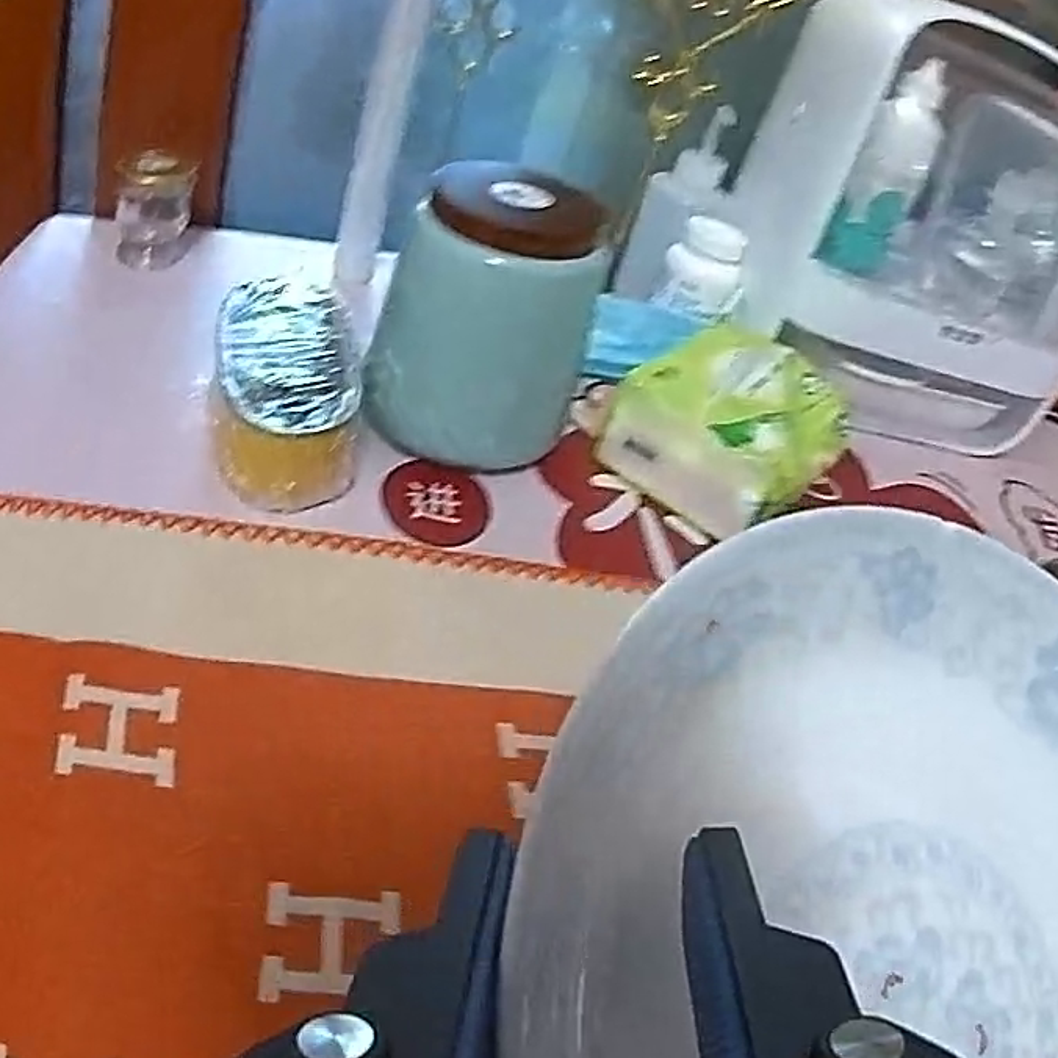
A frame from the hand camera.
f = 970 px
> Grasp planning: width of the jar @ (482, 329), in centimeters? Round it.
About 10 cm.
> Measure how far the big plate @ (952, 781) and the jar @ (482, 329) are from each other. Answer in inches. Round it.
My estimate is 13 in.
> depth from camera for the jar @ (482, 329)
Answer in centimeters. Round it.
43 cm.
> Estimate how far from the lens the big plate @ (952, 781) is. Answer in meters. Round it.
Estimated at 0.18 m.
